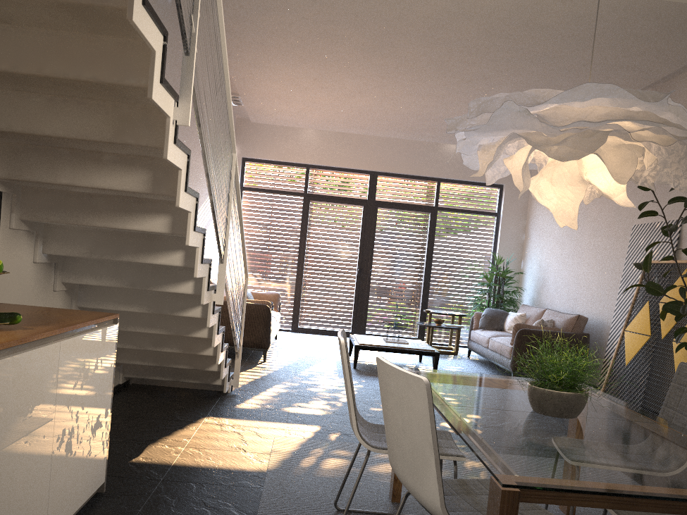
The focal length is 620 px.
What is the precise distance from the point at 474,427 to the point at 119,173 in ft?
6.43

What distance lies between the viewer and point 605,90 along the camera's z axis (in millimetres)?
2032

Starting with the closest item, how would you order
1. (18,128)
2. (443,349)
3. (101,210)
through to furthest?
(18,128)
(101,210)
(443,349)

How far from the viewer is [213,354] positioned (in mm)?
4682

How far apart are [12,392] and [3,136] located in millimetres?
1295

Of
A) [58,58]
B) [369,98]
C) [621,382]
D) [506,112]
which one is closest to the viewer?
[506,112]

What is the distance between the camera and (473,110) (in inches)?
88.3

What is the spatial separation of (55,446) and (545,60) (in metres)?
5.63

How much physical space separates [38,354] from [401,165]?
359 inches

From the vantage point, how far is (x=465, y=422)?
7.14 feet

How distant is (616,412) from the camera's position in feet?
8.61

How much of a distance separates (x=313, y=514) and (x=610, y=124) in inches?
85.0

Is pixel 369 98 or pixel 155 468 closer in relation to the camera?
pixel 155 468

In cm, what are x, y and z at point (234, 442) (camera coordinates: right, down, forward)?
(-71, 122, 403)

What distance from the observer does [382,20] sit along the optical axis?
5667mm

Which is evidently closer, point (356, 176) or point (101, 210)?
point (101, 210)

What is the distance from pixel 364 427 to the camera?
9.53ft

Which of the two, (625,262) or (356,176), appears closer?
(625,262)

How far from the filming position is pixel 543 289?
9.73m

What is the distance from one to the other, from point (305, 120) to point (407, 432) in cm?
837

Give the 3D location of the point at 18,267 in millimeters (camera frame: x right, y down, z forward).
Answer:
(-1700, 53, 3270)

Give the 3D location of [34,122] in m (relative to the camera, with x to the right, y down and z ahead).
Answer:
(-1.28, -0.56, 2.62)

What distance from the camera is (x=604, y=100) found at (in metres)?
2.23
